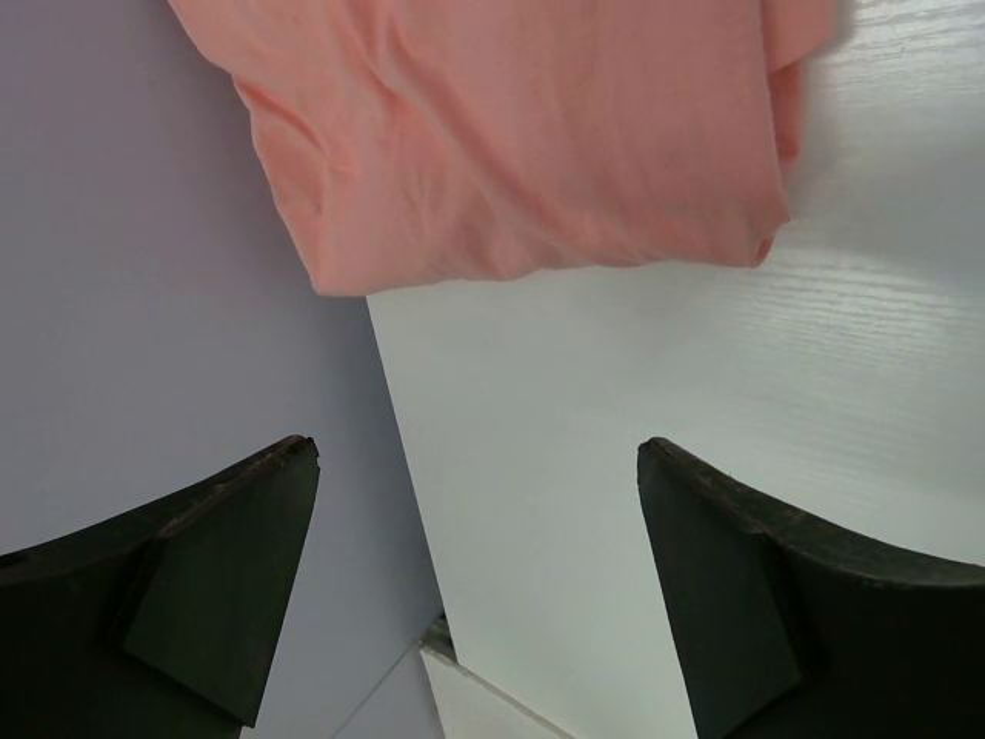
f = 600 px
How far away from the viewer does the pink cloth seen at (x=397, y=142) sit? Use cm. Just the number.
22.9

